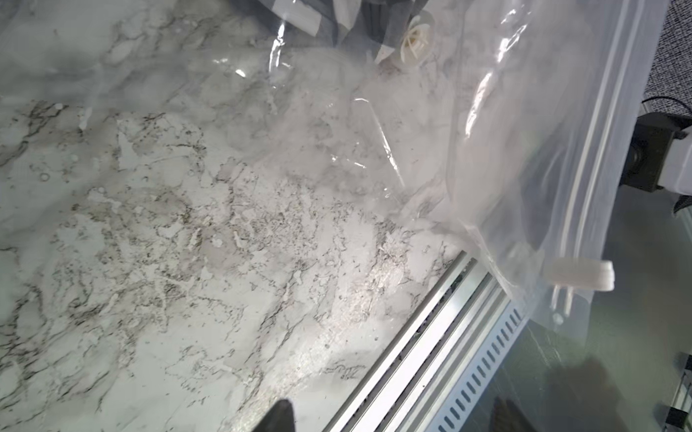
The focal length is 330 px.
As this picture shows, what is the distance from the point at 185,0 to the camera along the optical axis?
0.288 m

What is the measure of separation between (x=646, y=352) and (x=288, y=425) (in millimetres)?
683

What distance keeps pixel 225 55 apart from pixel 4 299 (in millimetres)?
218

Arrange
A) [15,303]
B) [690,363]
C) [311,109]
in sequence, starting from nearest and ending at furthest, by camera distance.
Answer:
[15,303], [311,109], [690,363]

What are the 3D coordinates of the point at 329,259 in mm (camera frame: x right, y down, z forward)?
(-14, 39, 317)

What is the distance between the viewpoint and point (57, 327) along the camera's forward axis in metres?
0.248

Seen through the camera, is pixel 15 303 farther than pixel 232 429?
No

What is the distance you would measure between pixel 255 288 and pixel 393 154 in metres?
0.182

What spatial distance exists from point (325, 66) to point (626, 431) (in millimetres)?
662

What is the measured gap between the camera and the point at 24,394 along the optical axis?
240 mm

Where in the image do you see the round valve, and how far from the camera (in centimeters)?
(418, 41), 36.6 centimeters

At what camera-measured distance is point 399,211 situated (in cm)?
34.7

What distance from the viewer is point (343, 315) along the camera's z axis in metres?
0.319

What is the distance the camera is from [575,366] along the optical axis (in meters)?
0.429

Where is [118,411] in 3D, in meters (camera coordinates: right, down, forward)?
(-0.160, 0.131, 0.256)

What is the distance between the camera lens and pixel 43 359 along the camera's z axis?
0.802ft

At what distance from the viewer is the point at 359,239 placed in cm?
32.8

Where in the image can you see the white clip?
(581,274)

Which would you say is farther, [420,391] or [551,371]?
[551,371]
